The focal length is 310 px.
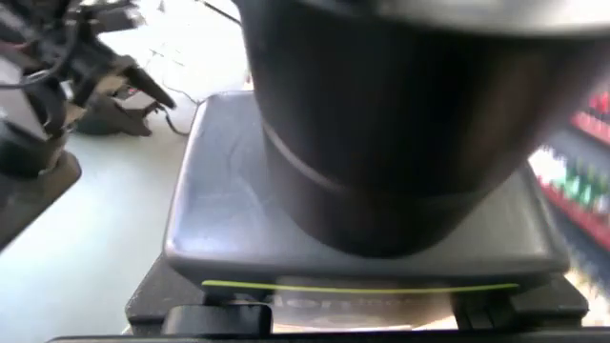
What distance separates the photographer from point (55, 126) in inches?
14.96

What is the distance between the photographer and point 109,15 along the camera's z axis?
0.309 meters

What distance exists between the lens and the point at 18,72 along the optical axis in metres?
0.333

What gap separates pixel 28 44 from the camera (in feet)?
1.052

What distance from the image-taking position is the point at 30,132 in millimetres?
383

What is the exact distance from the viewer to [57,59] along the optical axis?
32.7cm

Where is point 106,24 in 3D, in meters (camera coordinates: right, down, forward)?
(-0.202, -0.152, 0.314)

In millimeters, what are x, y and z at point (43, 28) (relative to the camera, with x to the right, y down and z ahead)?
(-267, -149, 315)

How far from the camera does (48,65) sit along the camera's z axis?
331 mm

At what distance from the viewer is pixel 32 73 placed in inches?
13.25

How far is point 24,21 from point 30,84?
0.066 m

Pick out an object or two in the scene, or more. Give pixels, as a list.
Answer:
- cap (400, 124)

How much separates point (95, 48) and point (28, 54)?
2.71 inches
